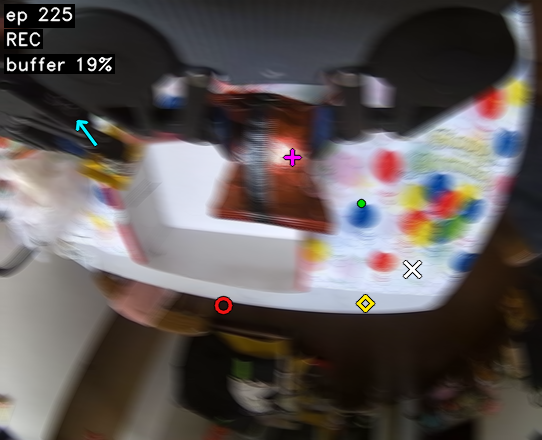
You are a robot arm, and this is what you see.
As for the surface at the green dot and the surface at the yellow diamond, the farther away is the surface at the yellow diamond.
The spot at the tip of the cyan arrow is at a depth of 13 cm.
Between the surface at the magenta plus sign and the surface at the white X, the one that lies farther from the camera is the surface at the white X.
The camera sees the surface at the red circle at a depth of 191 cm.
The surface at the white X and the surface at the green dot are 19 cm apart.
